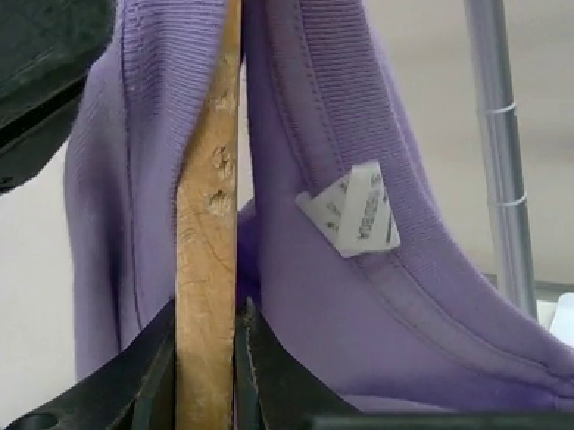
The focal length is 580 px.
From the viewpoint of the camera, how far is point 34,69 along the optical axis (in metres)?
0.11

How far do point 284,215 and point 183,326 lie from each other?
1.97 inches

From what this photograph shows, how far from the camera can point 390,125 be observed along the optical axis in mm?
140

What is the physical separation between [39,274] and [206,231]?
2.250 feet

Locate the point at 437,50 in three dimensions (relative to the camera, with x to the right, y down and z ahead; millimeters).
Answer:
(156, -171, 631)

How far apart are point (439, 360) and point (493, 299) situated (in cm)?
2.4

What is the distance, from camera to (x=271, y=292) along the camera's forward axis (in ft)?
0.52

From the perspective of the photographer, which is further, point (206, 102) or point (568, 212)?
point (568, 212)

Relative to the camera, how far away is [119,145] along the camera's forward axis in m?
0.13

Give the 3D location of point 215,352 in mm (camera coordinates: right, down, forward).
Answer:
(-14, 27, 111)

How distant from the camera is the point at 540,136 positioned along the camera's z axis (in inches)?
24.47

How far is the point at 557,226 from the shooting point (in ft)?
2.17

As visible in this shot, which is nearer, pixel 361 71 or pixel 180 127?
pixel 180 127

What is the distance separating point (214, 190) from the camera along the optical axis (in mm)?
109

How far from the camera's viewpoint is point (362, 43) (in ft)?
0.44

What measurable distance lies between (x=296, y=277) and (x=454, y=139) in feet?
1.83

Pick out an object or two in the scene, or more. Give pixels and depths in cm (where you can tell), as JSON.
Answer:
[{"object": "collar", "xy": [333, 103], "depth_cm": 13.7}, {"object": "tan wooden hanger", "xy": [208, 221]}]

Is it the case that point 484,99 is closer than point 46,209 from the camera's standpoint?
Yes
